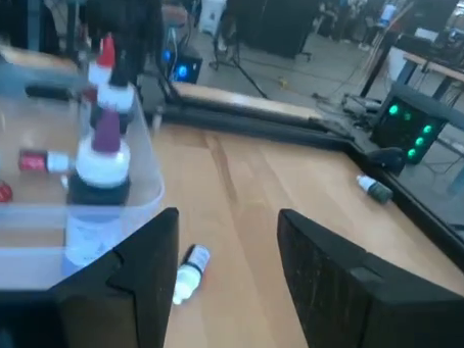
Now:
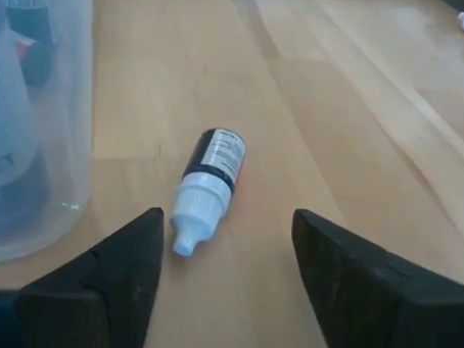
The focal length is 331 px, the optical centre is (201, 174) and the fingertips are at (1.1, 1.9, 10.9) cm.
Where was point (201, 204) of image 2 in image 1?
[186, 281]
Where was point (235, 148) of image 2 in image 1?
[205, 255]
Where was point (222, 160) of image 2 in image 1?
[198, 260]
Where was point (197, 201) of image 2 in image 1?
[184, 280]
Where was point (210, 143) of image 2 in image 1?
[192, 251]
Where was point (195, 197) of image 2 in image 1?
[183, 277]
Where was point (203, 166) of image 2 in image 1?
[189, 263]
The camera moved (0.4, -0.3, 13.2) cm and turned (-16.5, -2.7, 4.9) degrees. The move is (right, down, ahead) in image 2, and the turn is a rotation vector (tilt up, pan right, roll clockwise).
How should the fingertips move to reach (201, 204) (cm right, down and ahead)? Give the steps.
Match in image 1: (186, 281)
Lens distortion: small
Without the rotation = (186, 281) rotated by (16.5, 2.7, -4.9) degrees = (207, 182)
Parallax in y = 182 - 204 = -22 px
Pixels from centre = 182 - 174 = 8 px
Depth = (focal length * move down - pixels from centre * move ahead) / parallax = (331 * (-0.3) - 8 * 13.2) / (-22) = (-99.3 - 105.6) / (-22) = -204.9 / (-22) = 9.3 cm
Right of the camera = (x - centre x) * depth / focal length = (201 - 201) * 9.3 / 331 = 0.0 cm
Down from the camera = (y - centre y) * depth / focal length = (204 - 174) * 9.3 / 331 = 0.8 cm
From the fingertips = (right, down, depth) - fingertips = (0.0, 0.8, 9.3) - (1.1, 1.9, 10.9) = (-1.1, -1.1, -1.6) cm
Between the fingers? maybe
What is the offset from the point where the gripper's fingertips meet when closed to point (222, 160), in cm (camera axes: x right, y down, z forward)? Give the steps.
Match in image 1: (198, 260)
Lens distortion: small
Without the rotation = (198, 260) rotated by (16.5, 2.7, -4.9) degrees = (217, 162)
Parallax in x = 217 - 222 = -5 px, too small to triangulate
Depth ≈ 11.1 cm
Right of the camera = (x - centre x) * depth / focal length = (222 - 201) * 11.1 / 331 = 0.7 cm
Down from the camera = (y - centre y) * depth / focal length = (160 - 174) * 11.1 / 331 = -0.5 cm
From the fingertips = (right, down, depth) - fingertips = (0.7, -0.5, 11.1) - (1.1, 1.9, 10.9) = (-0.4, -2.4, 0.2) cm
Between the fingers? no
